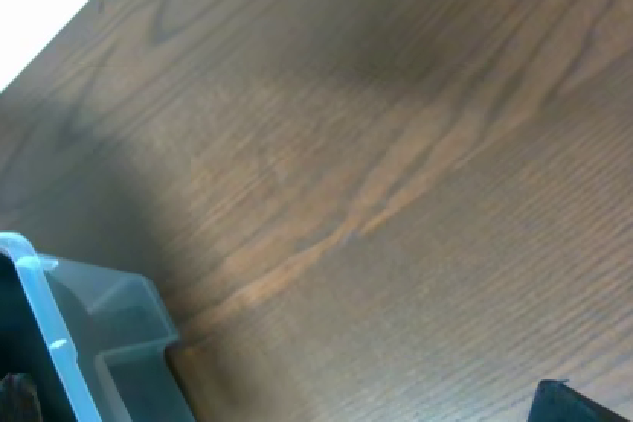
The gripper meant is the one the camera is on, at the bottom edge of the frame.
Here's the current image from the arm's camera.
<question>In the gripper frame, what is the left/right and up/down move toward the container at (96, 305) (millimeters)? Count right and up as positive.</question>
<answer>[-129, -111]</answer>
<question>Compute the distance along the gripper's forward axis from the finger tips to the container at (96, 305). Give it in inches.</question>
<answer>8.4</answer>
